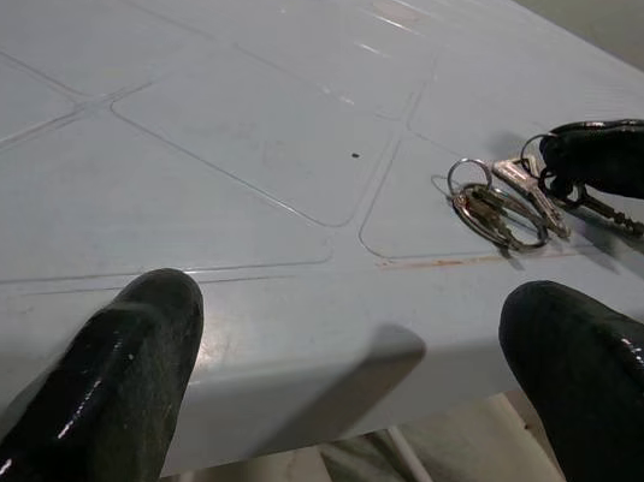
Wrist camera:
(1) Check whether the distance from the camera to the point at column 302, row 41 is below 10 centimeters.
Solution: No.
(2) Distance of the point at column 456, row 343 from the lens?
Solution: 14.1 centimeters.
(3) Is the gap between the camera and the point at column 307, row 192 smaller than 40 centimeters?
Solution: Yes.
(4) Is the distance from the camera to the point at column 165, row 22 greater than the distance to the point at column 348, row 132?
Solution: Yes.
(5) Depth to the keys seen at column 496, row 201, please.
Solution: 20.9 centimeters.
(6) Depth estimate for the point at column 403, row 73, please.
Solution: 32.1 centimeters.
